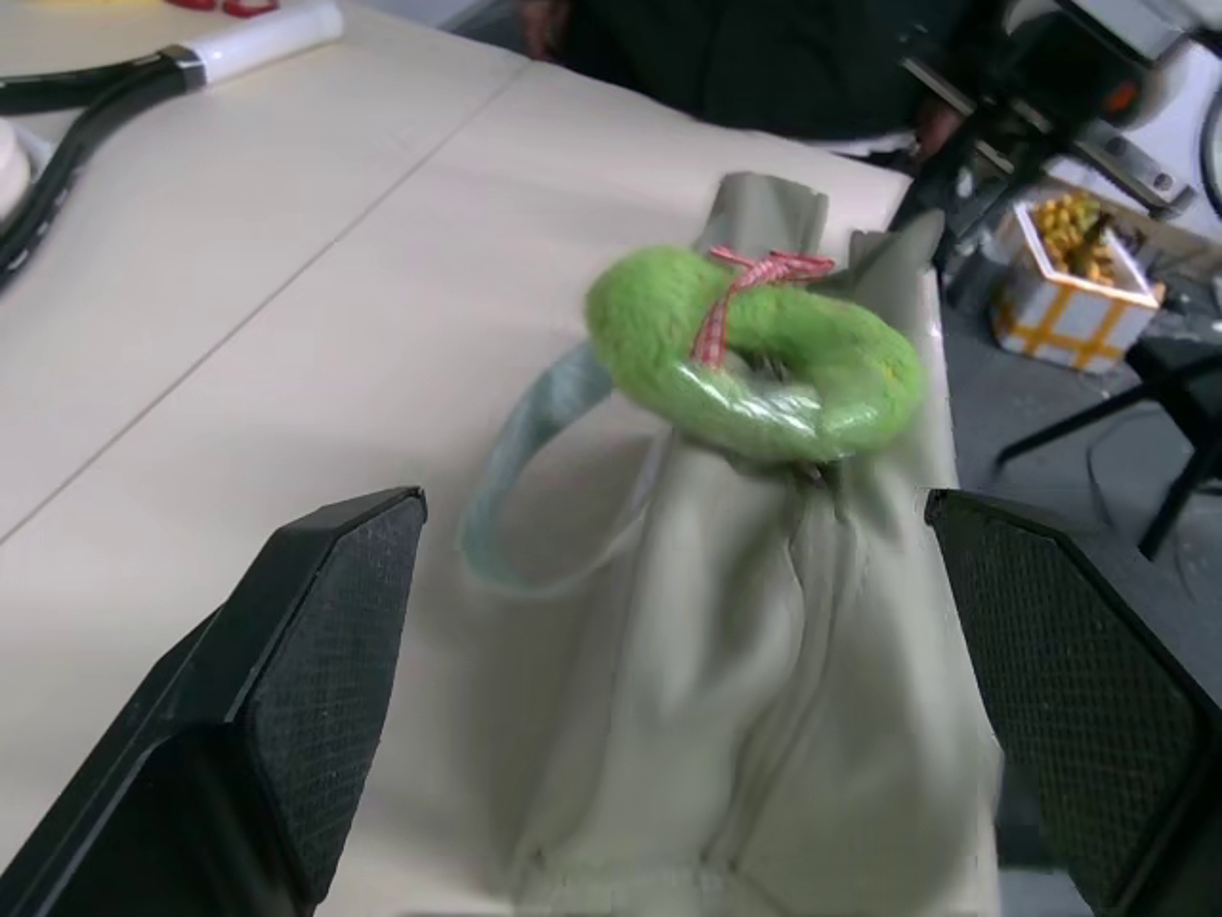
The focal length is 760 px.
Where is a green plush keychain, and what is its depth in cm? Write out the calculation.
Pixel: (846, 392)
Edge pixels: (595, 346), (923, 368)
Apparent span = √((923 − 595)² + (368 − 346)²) = 329 px
Actual span ≈ 7.3 cm
Distance from the camera = focal length × actual span ÷ apparent span = 760 × 7.3 ÷ 329 = 16.9 cm
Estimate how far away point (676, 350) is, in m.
0.161
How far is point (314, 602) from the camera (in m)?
0.067
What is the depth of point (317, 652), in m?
0.068
